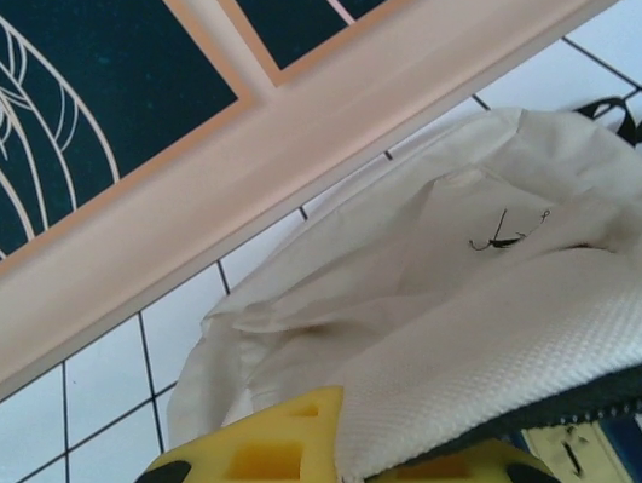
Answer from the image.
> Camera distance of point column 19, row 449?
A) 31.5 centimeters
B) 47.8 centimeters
B)
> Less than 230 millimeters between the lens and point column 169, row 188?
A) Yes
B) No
B)
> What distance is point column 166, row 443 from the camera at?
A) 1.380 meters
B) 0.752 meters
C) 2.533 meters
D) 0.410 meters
D)
